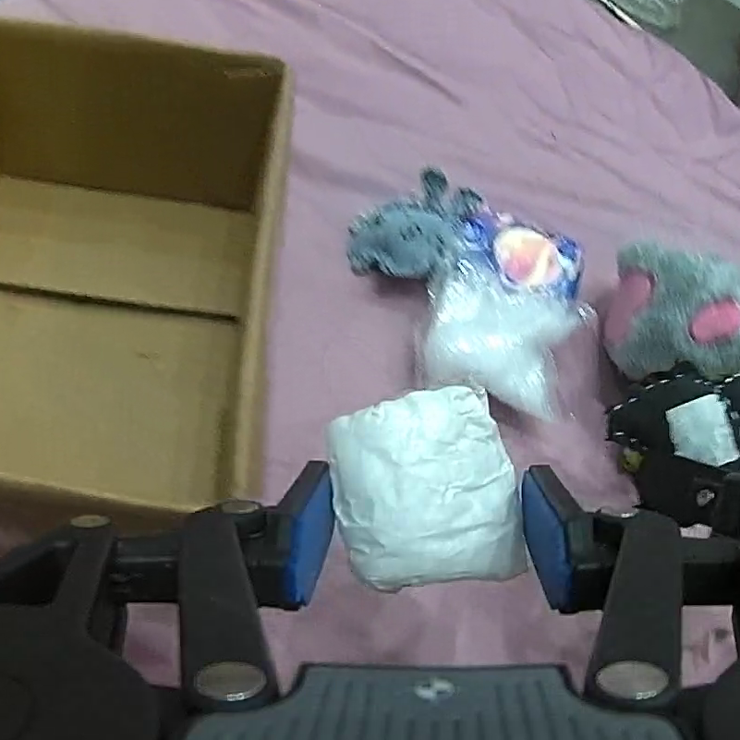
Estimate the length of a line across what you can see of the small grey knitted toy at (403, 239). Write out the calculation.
Real size ~ 7.4 cm
Opposite edges: (358, 273), (471, 190)
Size in pixels = sqrt((471 - 358)**2 + (273 - 190)**2) = 140 px
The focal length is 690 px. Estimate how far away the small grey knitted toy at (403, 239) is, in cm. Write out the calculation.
Distance = focal length * real size / size in pixels = 690 * 7.4 / 140 = 36.5 cm
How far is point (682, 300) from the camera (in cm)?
29.9
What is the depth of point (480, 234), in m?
0.354
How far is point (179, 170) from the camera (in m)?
0.312
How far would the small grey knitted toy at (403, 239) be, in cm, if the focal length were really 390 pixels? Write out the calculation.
Distance = focal length * real size / size in pixels = 390 * 7.4 / 140 = 20.6 cm
